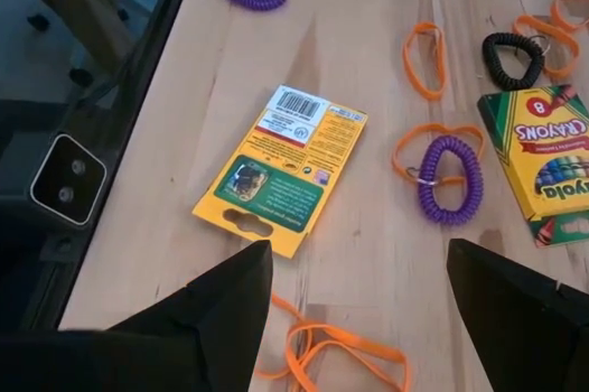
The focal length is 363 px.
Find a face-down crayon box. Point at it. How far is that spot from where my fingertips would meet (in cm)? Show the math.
Where the fingertips would meet: at (368, 250), depth ~ 10.9 cm
Face-down crayon box: at (281, 168), depth ~ 23.7 cm
Ahead = object depth - fingertip depth = 23.7 - 10.9 = 12.8 cm
Right of the fingertips ~ -4.4 cm
Down from the fingertips ~ -3.2 cm
Straight-line distance = sqrt(ahead**2 + right**2 + down**2) = sqrt(12.8**2 + (-4.4)**2 + (-3.2)**2) = 13.9 cm
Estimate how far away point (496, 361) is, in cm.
8.2
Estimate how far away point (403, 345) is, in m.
0.198
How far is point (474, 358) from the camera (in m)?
0.195
